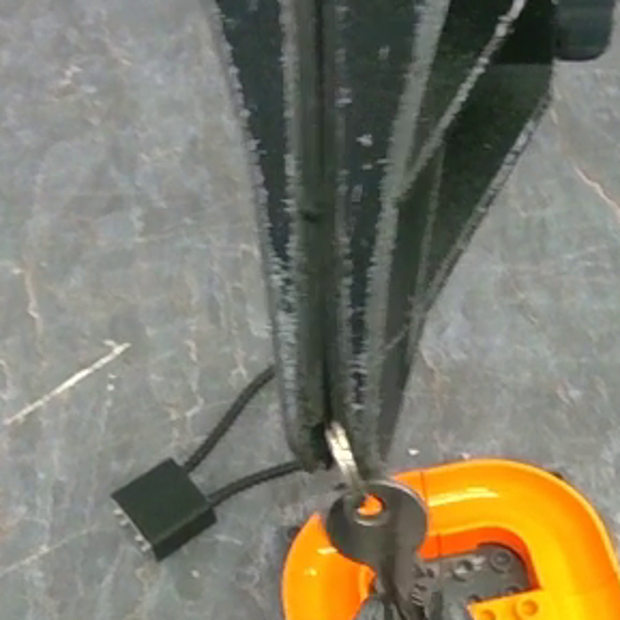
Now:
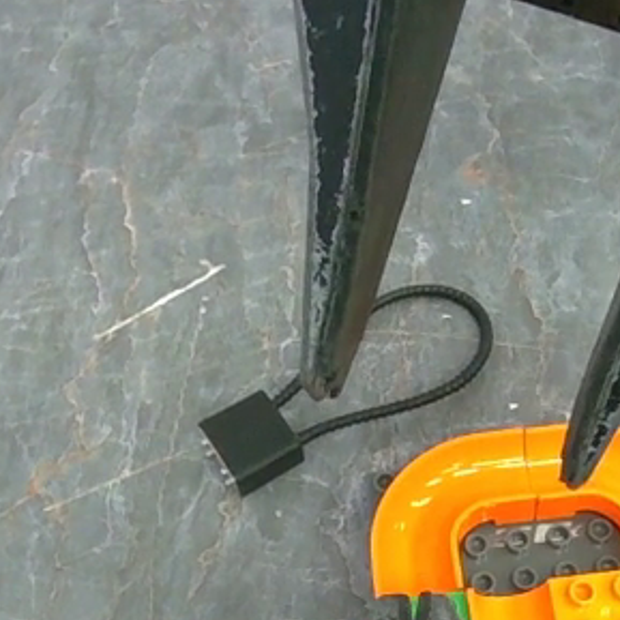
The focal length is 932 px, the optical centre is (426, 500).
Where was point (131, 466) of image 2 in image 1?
[49, 542]
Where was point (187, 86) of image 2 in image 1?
[83, 179]
